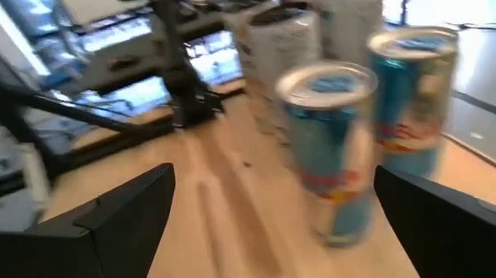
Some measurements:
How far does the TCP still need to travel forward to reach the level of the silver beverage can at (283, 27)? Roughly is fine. The silver beverage can at (283, 27) is 12 centimetres ahead.
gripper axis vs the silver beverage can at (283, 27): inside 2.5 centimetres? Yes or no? No
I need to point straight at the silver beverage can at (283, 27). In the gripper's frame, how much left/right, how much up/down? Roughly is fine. In the end effector's frame, pointing the fingers straight at the silver beverage can at (283, 27) calls for a shift of 1 centimetre to the right and 6 centimetres up.
